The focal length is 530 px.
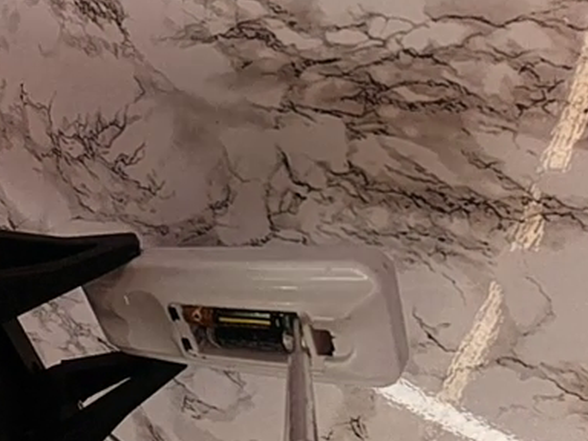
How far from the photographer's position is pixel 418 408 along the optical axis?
0.260 m

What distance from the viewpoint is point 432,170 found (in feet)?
0.826

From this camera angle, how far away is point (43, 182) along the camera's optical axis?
39.8cm

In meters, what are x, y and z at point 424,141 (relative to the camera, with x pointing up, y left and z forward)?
(0.039, -0.064, 0.253)

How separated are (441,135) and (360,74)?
5.4cm

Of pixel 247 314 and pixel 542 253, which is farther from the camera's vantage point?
pixel 542 253

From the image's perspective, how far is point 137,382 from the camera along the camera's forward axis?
0.204 m

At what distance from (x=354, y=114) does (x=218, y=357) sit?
0.148 meters

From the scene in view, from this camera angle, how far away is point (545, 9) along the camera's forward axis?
0.219 meters

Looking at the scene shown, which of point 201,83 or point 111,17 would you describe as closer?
point 201,83

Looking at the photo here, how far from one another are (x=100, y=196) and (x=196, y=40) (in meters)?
0.132

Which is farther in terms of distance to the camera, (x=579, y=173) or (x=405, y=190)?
(x=405, y=190)

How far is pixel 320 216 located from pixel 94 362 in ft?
0.452

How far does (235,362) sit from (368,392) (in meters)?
0.120

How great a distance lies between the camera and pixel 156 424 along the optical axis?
35.0 centimetres

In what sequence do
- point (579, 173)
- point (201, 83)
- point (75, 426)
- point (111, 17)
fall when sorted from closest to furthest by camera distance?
point (75, 426), point (579, 173), point (201, 83), point (111, 17)

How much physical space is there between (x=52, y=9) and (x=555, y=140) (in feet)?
1.275

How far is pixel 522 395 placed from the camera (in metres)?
0.234

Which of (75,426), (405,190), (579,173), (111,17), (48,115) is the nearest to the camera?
(75,426)

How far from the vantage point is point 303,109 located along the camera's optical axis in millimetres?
283

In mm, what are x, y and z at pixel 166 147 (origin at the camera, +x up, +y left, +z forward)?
(47, 82, 331)

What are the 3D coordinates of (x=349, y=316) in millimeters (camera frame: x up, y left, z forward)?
(-28, -16, 151)

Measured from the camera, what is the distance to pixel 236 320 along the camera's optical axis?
16.9 centimetres
